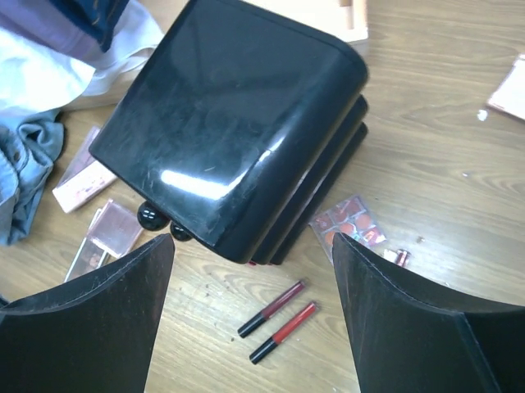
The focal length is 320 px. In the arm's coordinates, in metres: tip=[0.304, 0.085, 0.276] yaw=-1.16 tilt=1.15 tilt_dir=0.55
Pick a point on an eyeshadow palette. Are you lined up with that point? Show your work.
Eyeshadow palette: at (349, 217)
Spot straight below the gripper: (323, 265)
Offset right in the image ≈ 0.036 m
Offset up in the image ≈ 0.057 m
Image right, in the arm's axes = (cos(yaw), sin(yaw)) = (cos(-1.16), sin(-1.16)) = (0.399, -0.917)
Image up, in the arm's axes = (-sin(yaw), cos(yaw)) = (0.917, 0.399)
Move = offset right · image right + offset up · image up = 0.036 · (0.399, -0.917) + 0.057 · (0.917, 0.399) = (0.067, -0.010) m
Goal = tip + move = (0.304, 0.085) + (0.067, -0.010) = (0.371, 0.075) m
Length of the move = √(0.067² + (-0.010)²) = 0.068 m
Lined up (within 0.02 m)? 0.068 ≥ 0.02, so no
